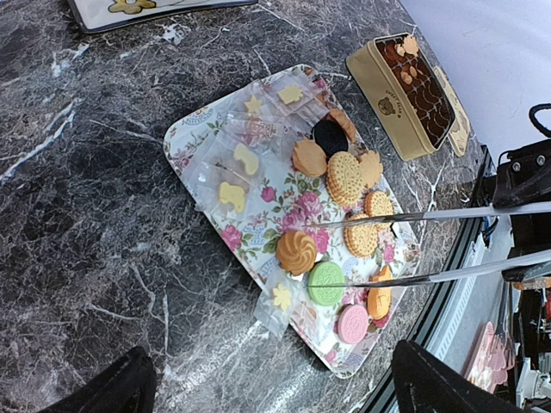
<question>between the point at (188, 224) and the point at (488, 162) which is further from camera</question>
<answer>The point at (488, 162).</answer>
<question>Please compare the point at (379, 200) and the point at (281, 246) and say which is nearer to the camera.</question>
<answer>The point at (281, 246).</answer>
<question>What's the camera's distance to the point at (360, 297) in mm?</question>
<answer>Around 305 mm.</answer>
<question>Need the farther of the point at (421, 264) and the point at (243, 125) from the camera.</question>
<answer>The point at (421, 264).</answer>
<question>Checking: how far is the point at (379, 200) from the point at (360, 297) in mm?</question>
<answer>Around 115 mm.</answer>
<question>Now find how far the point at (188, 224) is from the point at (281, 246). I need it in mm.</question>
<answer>Around 81 mm.</answer>
